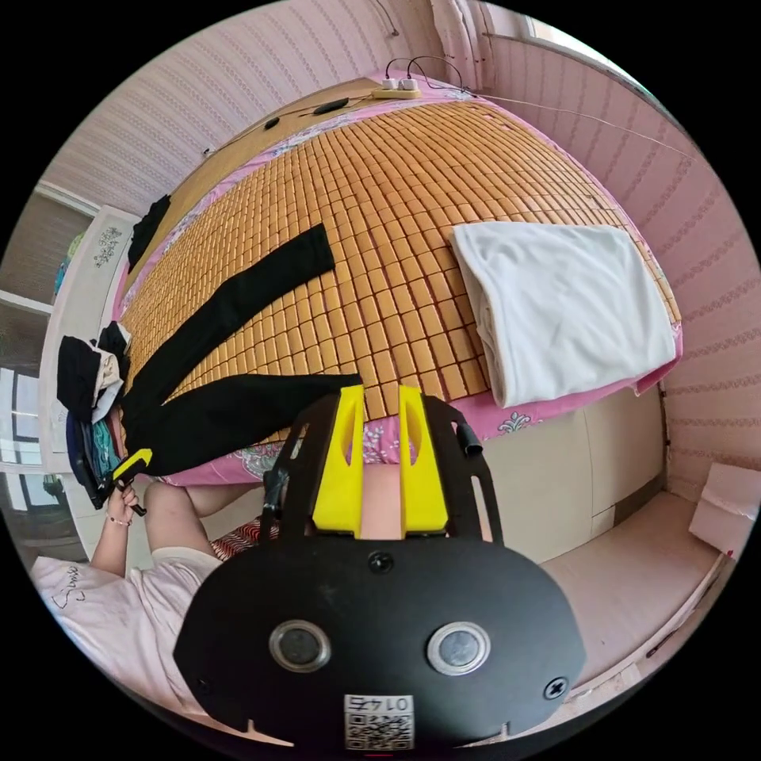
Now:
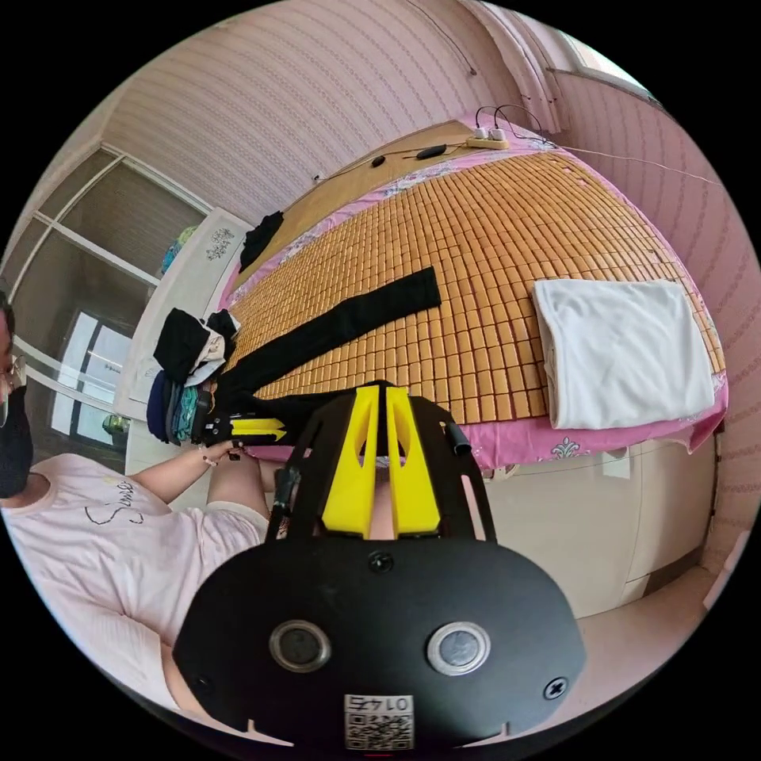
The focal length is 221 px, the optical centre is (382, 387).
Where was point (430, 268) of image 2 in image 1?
[320, 225]
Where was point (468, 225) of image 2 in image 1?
[366, 172]
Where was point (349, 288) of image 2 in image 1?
[230, 265]
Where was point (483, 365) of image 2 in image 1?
[397, 337]
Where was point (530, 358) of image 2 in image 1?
[458, 321]
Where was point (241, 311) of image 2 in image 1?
[131, 318]
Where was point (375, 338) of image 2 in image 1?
[262, 323]
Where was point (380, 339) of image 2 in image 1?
[267, 323]
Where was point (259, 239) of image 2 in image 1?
[146, 231]
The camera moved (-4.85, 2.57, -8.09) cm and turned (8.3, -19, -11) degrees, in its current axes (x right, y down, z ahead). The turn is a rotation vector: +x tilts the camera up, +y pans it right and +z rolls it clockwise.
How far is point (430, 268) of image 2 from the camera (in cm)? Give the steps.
In image 1: (320, 225)
Lens distortion: too large to triangulate
Estimated depth ~ 46.0 cm
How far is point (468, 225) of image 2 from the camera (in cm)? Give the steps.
In image 1: (366, 172)
Lens distortion: too large to triangulate
Estimated depth ~ 45.0 cm
